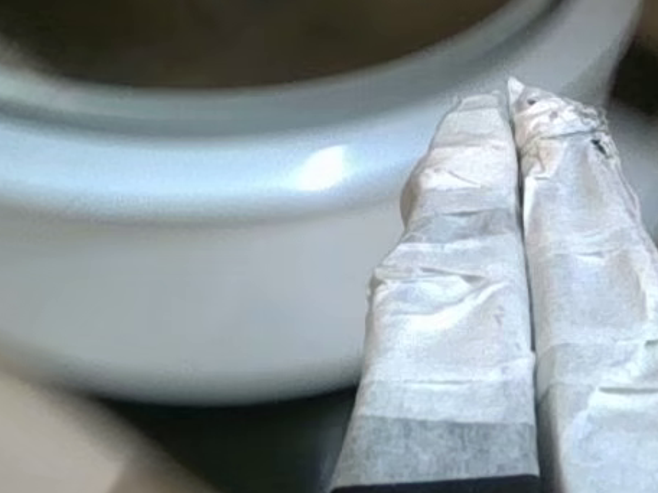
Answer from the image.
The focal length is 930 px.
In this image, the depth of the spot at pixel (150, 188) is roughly 262 millimeters.
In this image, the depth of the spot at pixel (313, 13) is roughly 470 millimeters.
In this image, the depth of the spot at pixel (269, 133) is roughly 269 millimeters.
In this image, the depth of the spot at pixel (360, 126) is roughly 273 millimeters.
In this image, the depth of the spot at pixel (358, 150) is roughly 270 millimeters.
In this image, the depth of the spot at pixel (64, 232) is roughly 283 millimeters.
